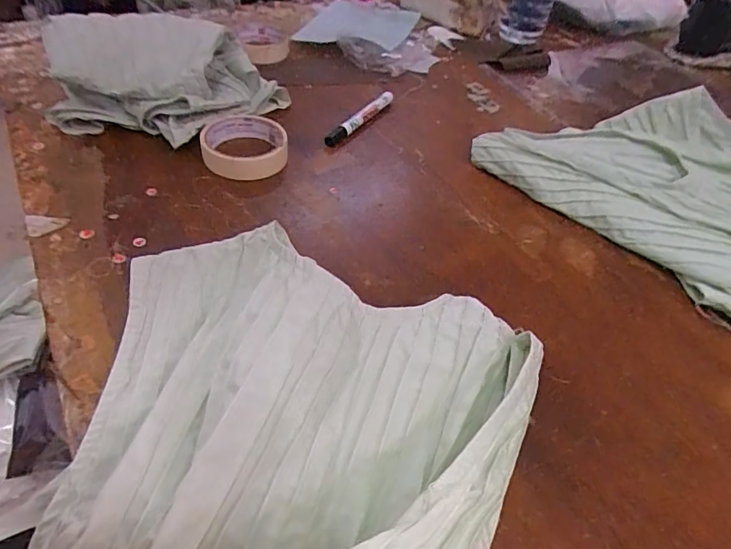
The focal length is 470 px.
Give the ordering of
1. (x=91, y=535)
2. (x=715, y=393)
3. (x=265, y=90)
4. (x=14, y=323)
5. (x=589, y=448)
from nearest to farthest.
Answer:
(x=91, y=535) < (x=589, y=448) < (x=715, y=393) < (x=265, y=90) < (x=14, y=323)

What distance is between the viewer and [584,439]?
0.32 meters

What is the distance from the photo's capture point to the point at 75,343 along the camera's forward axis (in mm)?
333

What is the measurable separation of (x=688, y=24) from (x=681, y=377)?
690 millimetres

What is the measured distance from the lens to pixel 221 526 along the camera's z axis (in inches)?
9.34

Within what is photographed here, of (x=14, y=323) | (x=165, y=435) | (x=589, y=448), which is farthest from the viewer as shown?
(x=14, y=323)

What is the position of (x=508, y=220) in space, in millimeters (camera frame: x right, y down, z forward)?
(147, -56, 481)

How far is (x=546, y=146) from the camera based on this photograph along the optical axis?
0.52 meters

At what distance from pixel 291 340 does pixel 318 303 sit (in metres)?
0.03

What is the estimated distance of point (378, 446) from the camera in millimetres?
295

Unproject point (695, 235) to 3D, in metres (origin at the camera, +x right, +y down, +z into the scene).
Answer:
(0.316, -0.038, 0.446)

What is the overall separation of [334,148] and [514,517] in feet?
1.35

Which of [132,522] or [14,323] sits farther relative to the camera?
[14,323]

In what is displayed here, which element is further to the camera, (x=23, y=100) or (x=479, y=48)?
(x=479, y=48)

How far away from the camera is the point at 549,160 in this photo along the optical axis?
506 mm

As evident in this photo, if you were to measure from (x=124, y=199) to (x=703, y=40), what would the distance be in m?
0.91

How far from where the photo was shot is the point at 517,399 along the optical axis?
29.8cm

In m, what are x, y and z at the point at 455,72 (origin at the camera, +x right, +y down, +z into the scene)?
(0.138, -0.309, 0.713)

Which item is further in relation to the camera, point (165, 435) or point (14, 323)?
point (14, 323)

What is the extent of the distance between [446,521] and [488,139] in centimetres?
43.0

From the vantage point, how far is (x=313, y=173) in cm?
50.9

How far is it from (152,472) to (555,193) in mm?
441

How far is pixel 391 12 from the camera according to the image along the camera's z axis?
0.84m
